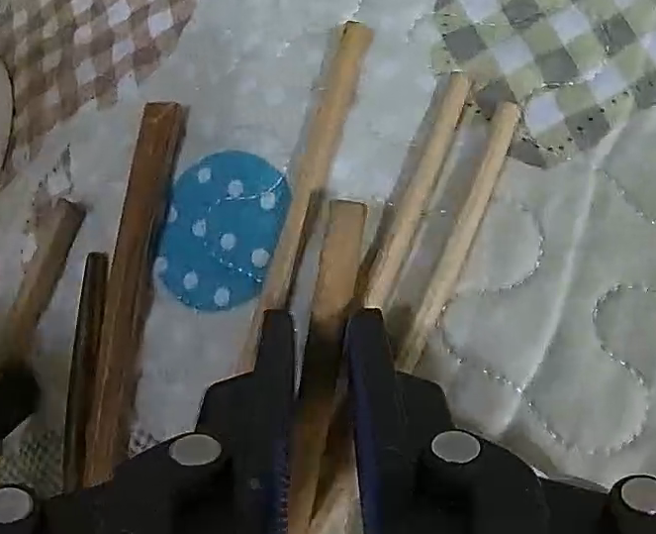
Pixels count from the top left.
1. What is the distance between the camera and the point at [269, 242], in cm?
I'd say 14.5cm.
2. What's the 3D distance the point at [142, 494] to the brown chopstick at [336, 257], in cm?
Around 7.3cm, point to point.
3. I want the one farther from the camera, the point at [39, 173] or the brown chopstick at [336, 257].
Looks like the point at [39, 173].
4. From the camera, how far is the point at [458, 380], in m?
Somewhere near 0.125m.
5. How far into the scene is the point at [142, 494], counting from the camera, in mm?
The point at [142, 494] sits about 70mm away.
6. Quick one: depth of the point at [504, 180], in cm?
About 12.7cm.
